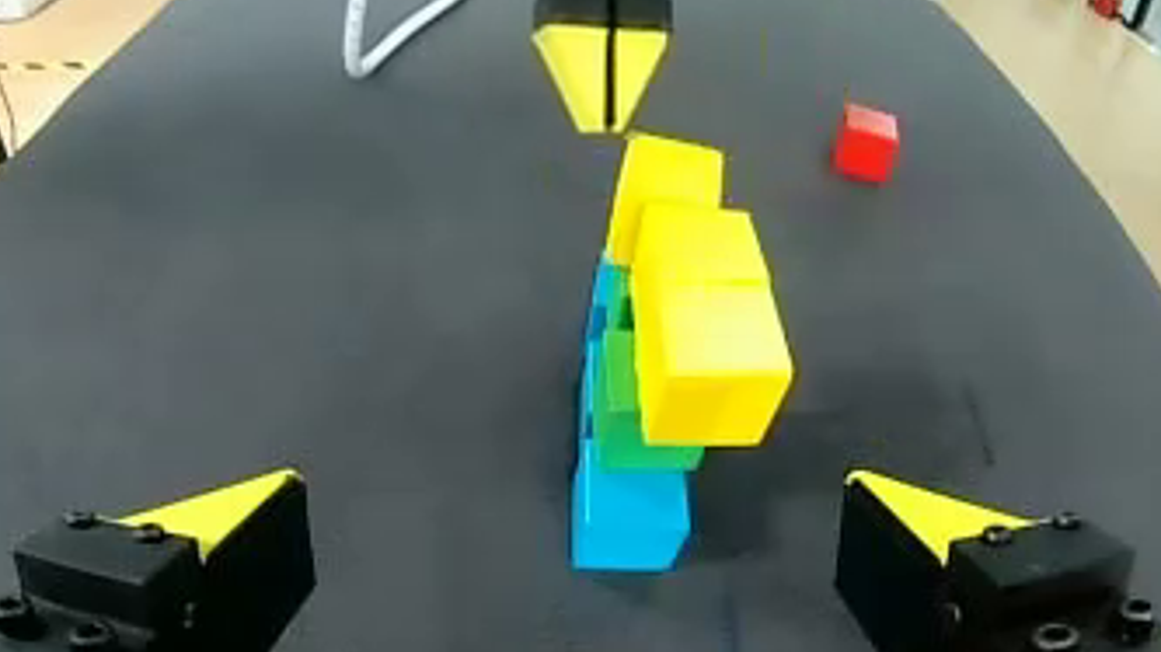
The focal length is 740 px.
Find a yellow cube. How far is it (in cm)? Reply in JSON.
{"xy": [712, 364], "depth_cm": 16.1}
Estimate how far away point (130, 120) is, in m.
0.36
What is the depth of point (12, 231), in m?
0.28
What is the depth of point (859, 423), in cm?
25.9
